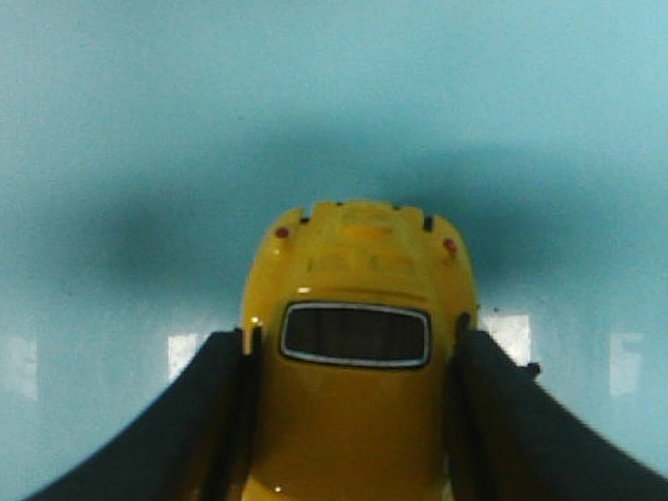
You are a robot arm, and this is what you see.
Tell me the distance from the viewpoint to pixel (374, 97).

about 18.0 cm

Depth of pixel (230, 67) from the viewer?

about 17.9 cm

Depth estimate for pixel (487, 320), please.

about 18.6 cm

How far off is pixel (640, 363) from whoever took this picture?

about 18.7 cm

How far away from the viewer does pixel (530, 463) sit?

about 7.9 cm

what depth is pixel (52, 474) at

about 19.1 cm

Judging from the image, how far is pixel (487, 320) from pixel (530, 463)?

about 10.8 cm

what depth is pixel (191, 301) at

about 18.5 cm

